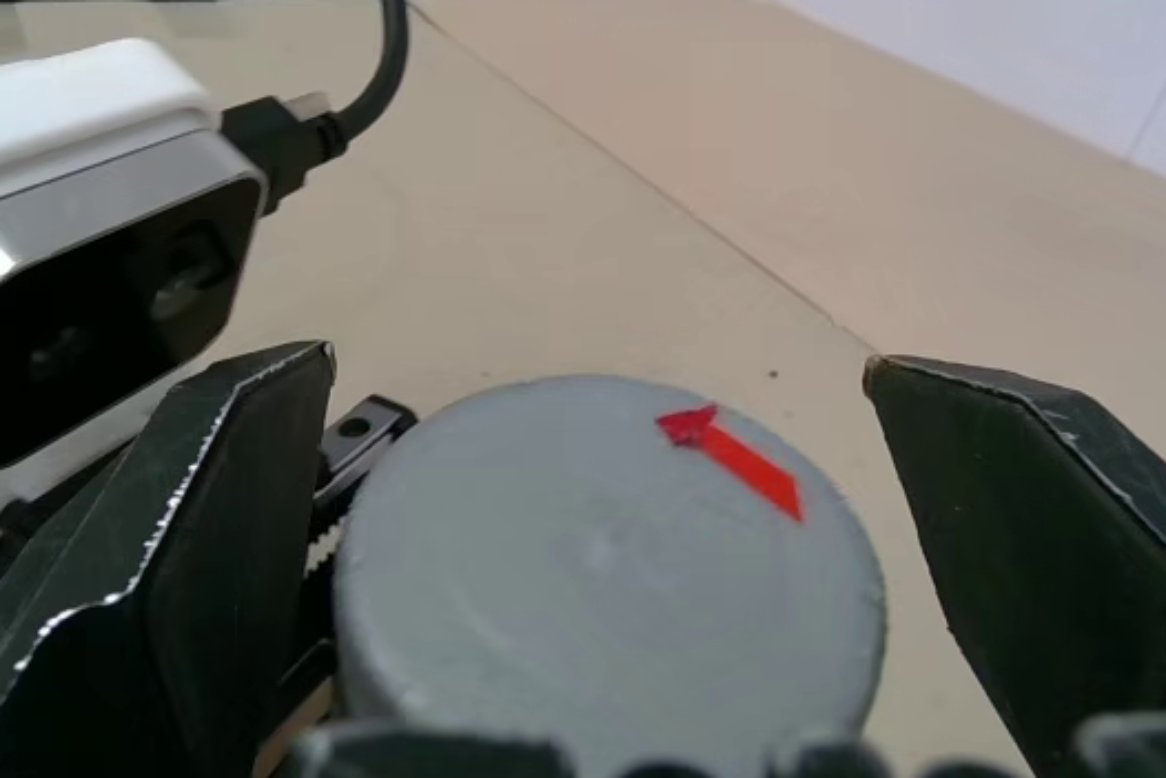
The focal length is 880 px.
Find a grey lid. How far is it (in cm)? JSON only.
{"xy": [559, 577], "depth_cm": 7.5}
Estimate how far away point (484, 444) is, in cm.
8.5
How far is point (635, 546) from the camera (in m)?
0.08
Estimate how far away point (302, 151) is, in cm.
15.6
